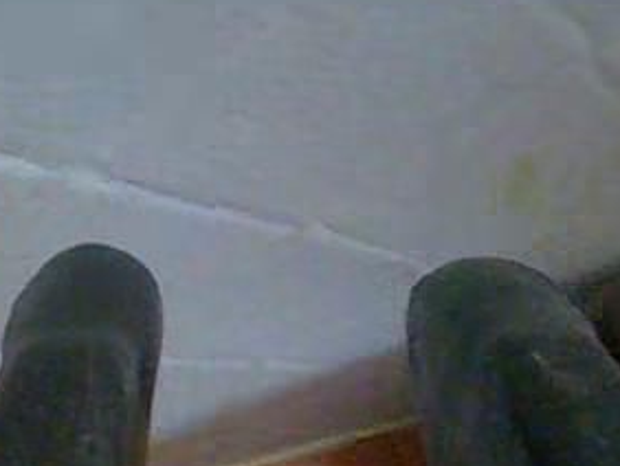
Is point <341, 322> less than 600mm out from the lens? Yes
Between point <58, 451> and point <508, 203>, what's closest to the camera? Point <58, 451>
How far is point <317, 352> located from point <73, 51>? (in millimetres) 320mm
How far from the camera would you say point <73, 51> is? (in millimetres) 192mm
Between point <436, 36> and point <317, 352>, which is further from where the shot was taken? Point <317, 352>
